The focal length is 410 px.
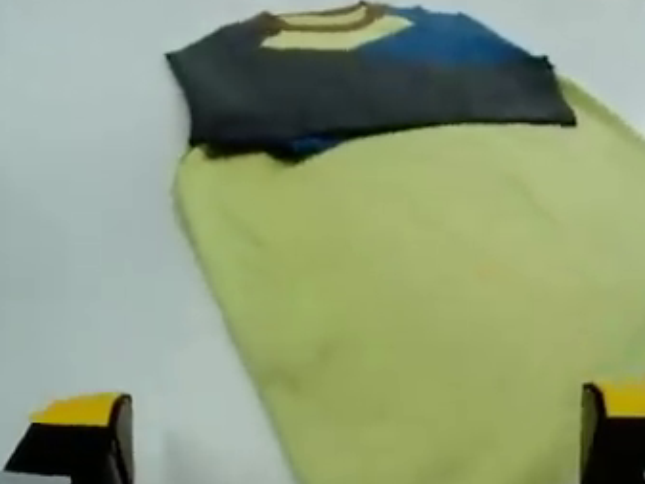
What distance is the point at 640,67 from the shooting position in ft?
1.291

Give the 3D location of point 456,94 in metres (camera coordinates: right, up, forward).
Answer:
(0.101, 0.111, 0.281)

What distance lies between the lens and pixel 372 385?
0.155m

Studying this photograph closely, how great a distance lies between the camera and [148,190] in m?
0.215

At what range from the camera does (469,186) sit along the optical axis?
224 mm

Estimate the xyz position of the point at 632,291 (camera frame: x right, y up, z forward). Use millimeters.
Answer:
(174, -33, 180)

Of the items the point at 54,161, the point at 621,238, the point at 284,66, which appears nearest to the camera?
the point at 621,238

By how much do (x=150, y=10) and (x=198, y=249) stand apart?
372 mm

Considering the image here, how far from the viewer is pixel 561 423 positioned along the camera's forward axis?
14.0 cm

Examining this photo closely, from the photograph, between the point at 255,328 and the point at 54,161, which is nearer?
the point at 255,328

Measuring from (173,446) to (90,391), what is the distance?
0.145 ft

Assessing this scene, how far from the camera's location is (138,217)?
0.203 meters

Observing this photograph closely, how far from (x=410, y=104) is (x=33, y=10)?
0.625 metres

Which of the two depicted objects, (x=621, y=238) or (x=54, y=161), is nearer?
(x=621, y=238)

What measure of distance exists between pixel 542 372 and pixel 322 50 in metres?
0.288

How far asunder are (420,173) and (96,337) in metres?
0.193

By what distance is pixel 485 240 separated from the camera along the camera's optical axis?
200 millimetres

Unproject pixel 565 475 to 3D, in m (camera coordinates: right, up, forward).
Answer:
(0.097, -0.100, 0.126)

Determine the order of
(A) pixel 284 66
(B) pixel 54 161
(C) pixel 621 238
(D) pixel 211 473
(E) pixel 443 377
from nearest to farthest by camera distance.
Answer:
(D) pixel 211 473, (E) pixel 443 377, (C) pixel 621 238, (B) pixel 54 161, (A) pixel 284 66

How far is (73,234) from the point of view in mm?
194

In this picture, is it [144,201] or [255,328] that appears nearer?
[255,328]

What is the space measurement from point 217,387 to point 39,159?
0.676 feet

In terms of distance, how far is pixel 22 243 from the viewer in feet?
0.614
